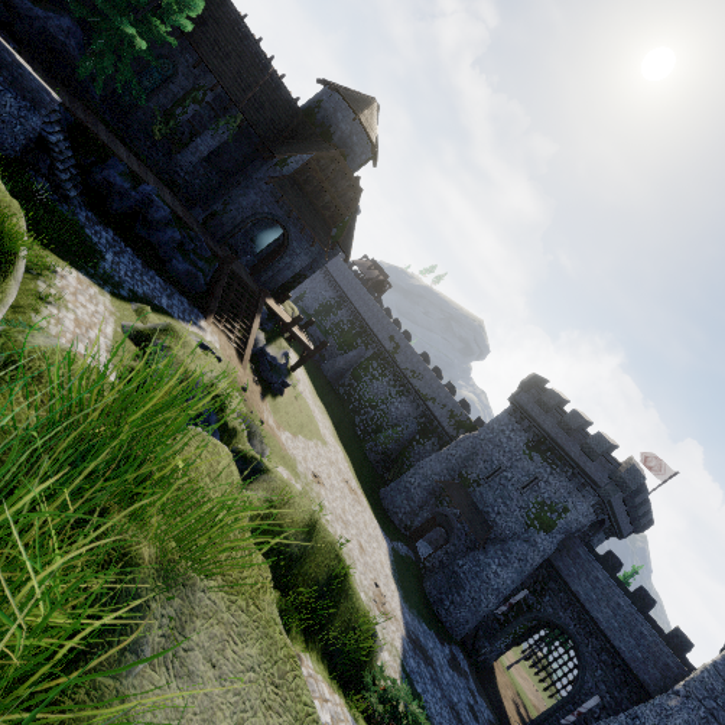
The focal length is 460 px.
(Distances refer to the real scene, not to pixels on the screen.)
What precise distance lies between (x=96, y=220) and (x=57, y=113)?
164 inches

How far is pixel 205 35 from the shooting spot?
2379 centimetres

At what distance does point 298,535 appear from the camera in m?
12.4

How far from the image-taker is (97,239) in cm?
1830

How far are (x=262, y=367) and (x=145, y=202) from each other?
11351 mm

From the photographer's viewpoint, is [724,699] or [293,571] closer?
[293,571]

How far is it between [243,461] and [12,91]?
587 inches

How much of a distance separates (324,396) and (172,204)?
26.4 m

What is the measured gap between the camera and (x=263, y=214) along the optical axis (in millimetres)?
27345

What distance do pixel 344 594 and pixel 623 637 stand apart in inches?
1041

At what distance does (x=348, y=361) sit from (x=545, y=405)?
987 inches

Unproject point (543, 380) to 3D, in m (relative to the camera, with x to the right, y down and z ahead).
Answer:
(15.28, 1.41, 38.54)

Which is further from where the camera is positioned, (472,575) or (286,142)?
(472,575)

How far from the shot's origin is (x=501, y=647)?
3615 centimetres

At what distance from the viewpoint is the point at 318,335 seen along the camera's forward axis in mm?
56046

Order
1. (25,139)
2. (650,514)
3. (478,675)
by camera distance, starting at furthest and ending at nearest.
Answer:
1. (650,514)
2. (478,675)
3. (25,139)

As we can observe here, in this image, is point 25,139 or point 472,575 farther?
point 472,575

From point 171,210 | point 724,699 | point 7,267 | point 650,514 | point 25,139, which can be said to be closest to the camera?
point 7,267

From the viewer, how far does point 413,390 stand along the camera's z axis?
48.9m

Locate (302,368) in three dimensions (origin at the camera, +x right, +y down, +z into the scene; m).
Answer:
(-5.89, 0.50, 46.22)

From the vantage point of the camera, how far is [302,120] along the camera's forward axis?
29.1 m

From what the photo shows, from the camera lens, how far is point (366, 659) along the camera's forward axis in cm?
1221

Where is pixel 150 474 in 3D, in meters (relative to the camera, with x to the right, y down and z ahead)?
(-1.20, 0.63, 2.69)
